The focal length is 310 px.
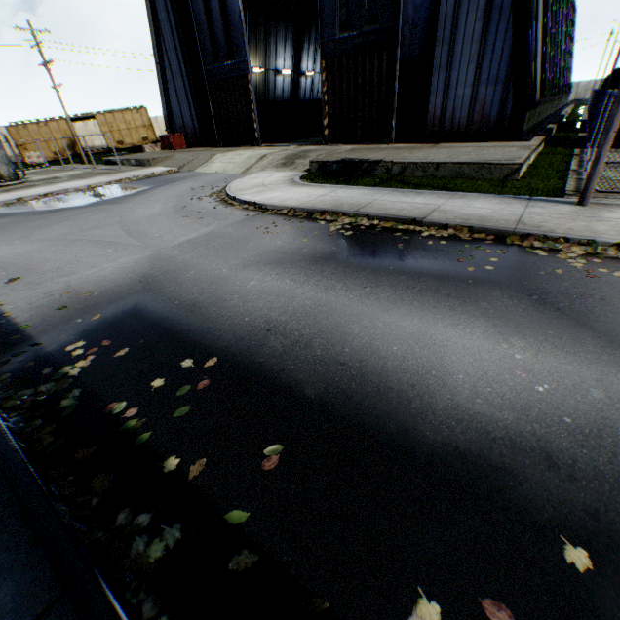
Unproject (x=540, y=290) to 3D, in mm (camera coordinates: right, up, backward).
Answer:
(3449, 294, -4674)

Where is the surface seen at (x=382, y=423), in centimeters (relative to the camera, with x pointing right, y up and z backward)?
(68, -106, -290)

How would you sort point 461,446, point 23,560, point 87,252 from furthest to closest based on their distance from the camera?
1. point 87,252
2. point 461,446
3. point 23,560

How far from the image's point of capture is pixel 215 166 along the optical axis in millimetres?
18884

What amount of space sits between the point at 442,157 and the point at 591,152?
14.7ft

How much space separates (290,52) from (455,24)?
2791 centimetres

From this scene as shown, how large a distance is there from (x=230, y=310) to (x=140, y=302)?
1.69 m

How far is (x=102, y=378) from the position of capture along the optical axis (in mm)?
3705

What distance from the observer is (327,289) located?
17.0 feet

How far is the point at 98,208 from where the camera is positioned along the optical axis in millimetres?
12091

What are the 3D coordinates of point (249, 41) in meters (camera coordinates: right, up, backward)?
(-5.92, 26.12, -30.39)

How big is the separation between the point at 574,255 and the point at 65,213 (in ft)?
50.2

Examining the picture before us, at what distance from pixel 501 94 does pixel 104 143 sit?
46.1 m

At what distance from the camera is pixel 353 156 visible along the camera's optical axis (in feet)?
46.6

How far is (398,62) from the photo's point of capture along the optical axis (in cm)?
1561

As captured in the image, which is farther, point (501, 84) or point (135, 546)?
point (501, 84)

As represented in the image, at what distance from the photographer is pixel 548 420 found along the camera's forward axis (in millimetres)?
2798

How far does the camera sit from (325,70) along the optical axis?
17.8m

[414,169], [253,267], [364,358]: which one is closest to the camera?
[364,358]

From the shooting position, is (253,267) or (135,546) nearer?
(135,546)

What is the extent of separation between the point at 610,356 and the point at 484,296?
1.57 metres

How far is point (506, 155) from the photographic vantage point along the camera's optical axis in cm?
1120

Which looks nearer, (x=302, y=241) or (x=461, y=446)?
(x=461, y=446)
